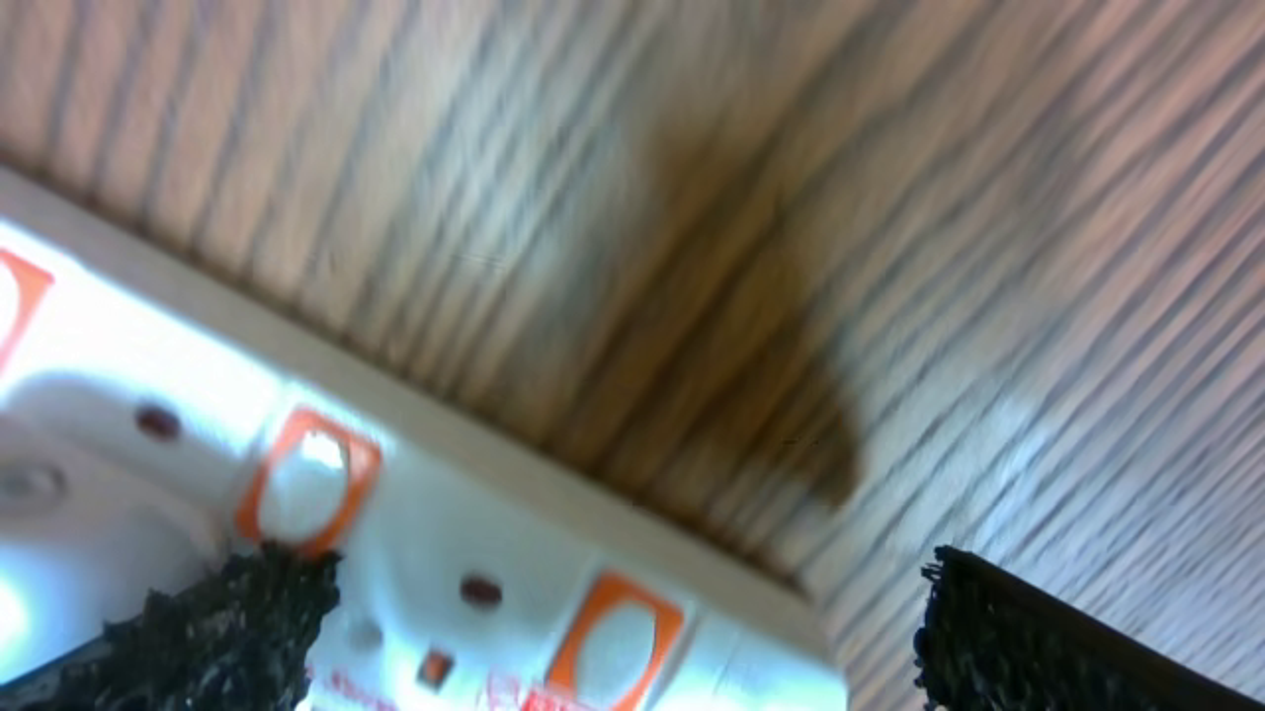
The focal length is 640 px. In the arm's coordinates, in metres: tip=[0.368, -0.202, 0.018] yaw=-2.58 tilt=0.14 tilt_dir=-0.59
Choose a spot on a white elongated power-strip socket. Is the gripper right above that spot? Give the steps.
White elongated power-strip socket: pixel (534, 601)
Going straight down, the gripper lands at: (628, 560)
Offset right in the image ≈ -0.015 m
Offset up in the image ≈ -0.005 m
Image right, in the arm's axes = (cos(yaw), sin(yaw)) = (cos(-2.58), sin(-2.58)) = (-0.846, -0.533)
Image up, in the arm's axes = (-sin(yaw), cos(yaw)) = (0.533, -0.846)
Move = offset right × image right + offset up × image up = -0.015 × (-0.846, -0.533) + (-0.005) × (0.533, -0.846) = (0.010, 0.012) m
Goal = tip + move = (0.368, -0.202) + (0.010, 0.012) = (0.378, -0.190) m
Length of the move = √(0.010² + 0.012²) = 0.016 m
Lined up (within 0.02 m)? 0.016 < 0.02, so yes
